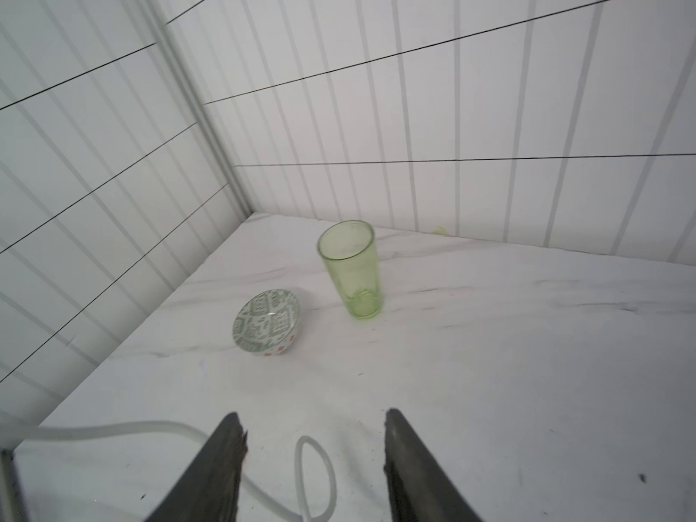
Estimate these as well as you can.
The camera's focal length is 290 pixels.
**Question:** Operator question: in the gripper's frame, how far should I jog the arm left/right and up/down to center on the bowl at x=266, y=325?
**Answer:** left 8.6 cm / down 24.1 cm

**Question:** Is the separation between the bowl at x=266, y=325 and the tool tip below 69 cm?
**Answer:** yes

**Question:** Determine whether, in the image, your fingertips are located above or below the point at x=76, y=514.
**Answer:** above

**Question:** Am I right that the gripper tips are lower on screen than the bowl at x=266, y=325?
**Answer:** yes

